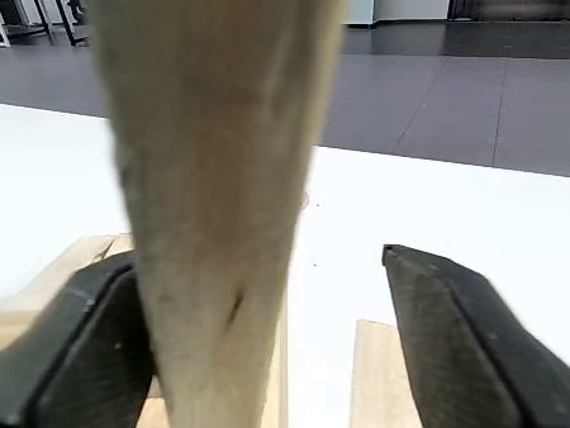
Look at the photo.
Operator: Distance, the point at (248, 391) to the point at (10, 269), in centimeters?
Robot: 33.5 cm.
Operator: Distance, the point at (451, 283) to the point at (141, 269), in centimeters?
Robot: 5.5 cm.
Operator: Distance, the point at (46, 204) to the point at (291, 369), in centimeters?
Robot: 32.9 cm.
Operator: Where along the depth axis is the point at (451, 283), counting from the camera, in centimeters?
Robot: 7.3 cm.
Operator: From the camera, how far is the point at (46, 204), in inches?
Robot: 16.0 in.
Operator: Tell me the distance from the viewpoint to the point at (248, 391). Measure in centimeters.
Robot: 7.5 cm.
